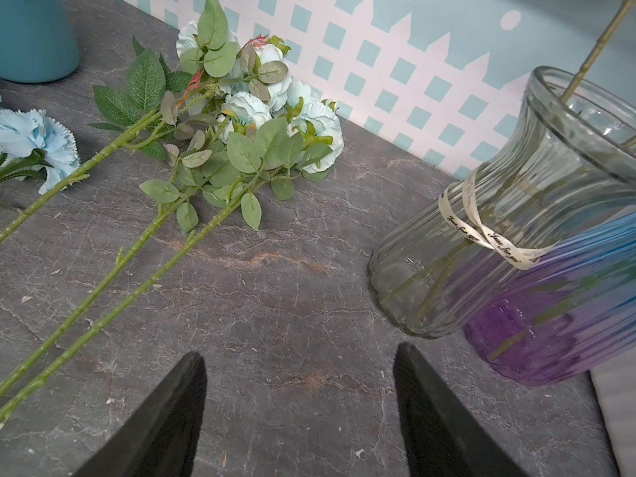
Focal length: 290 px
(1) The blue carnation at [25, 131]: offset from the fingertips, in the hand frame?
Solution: To get to the blue carnation at [25, 131]: 229 mm left, 33 mm up and 182 mm forward.
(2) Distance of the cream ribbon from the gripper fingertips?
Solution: Close to 190 mm.
